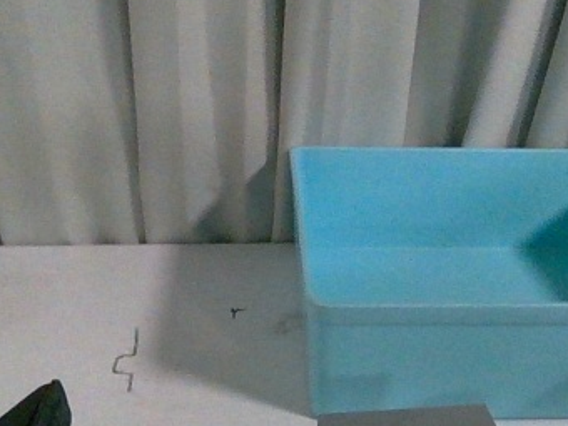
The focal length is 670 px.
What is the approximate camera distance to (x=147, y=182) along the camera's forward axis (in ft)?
1.96

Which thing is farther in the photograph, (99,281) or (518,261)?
(518,261)

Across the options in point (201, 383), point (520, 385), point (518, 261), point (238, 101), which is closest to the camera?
point (520, 385)

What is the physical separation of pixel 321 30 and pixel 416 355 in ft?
0.86

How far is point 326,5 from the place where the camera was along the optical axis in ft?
1.68

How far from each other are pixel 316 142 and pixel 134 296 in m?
0.20

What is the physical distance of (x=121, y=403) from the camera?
1.477 ft

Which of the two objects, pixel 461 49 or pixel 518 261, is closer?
pixel 461 49

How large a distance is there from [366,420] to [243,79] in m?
0.32

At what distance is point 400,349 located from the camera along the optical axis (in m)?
0.40

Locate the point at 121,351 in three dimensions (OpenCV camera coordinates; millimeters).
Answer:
(-124, 105, 498)

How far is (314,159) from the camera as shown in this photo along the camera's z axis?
1.932 ft

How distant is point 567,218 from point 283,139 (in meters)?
0.28

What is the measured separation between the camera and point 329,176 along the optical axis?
59.8 centimetres

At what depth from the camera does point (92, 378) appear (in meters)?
0.47

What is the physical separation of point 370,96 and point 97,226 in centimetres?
27.8

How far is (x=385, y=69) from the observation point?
1.824 feet

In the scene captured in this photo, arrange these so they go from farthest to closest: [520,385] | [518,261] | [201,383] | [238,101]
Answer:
[518,261]
[238,101]
[201,383]
[520,385]

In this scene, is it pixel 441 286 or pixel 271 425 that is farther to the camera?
pixel 441 286

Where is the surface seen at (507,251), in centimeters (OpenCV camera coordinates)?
(21.2, 3.7, 63.9)

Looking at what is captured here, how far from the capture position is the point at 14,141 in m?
0.56

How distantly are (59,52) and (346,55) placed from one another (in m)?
0.23

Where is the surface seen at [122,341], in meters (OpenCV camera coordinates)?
(-0.125, 0.100, 0.508)
